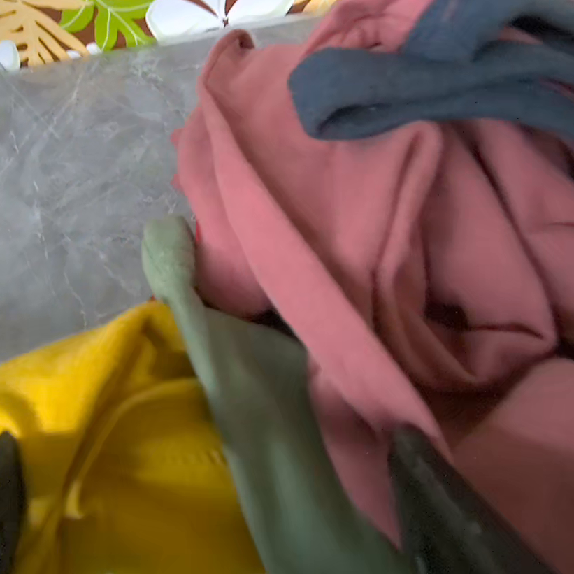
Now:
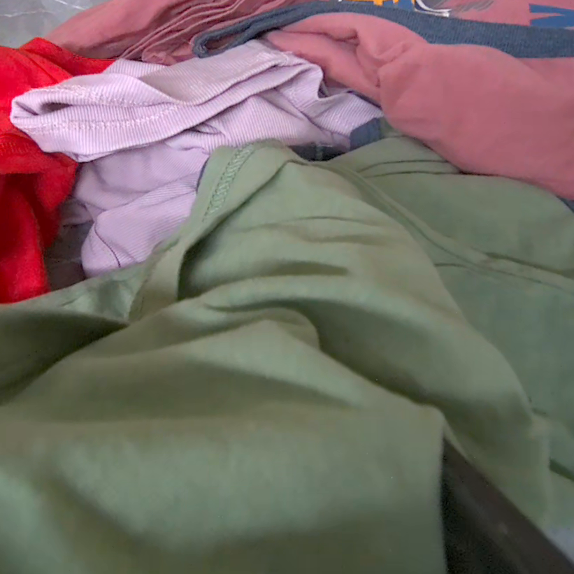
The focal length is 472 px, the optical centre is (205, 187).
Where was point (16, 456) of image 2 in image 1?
moved
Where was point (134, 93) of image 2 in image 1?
hidden
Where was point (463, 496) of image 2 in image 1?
on the gripper
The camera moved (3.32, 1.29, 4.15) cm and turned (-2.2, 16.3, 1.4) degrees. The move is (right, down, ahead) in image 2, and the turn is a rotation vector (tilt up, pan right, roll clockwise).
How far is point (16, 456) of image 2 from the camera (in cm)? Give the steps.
In image 1: it moved, so can't triangulate
Depth ≈ 7.7 cm
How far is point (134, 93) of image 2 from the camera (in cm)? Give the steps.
In image 1: hidden, so can't triangulate
Depth ≈ 23.5 cm
